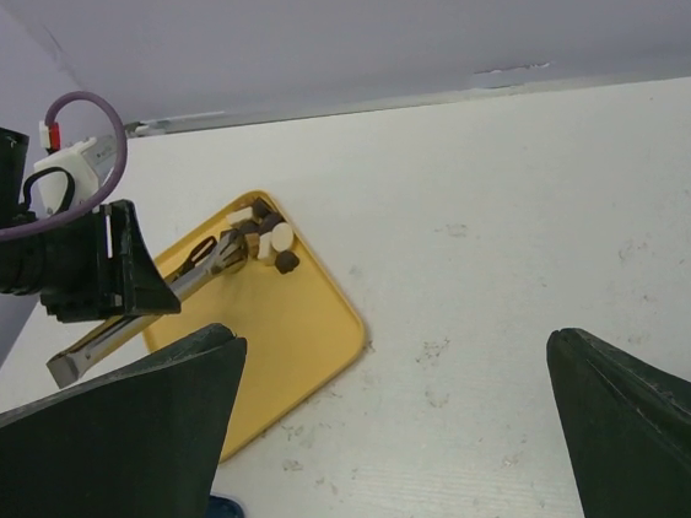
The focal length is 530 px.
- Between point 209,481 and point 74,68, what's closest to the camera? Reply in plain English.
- Of point 209,481 and point 74,68, the one in front from the camera's view is point 209,481.
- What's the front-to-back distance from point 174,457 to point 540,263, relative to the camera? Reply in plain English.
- How much farther point 540,263 is than point 174,457 from the camera: 0.409 m.
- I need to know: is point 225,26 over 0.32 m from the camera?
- yes
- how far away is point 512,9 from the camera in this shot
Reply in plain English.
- Measured from the camera, point 512,9 is 0.609 m away.
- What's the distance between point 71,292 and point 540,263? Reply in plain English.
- Point 71,292 and point 540,263 sit about 0.428 m from each other.
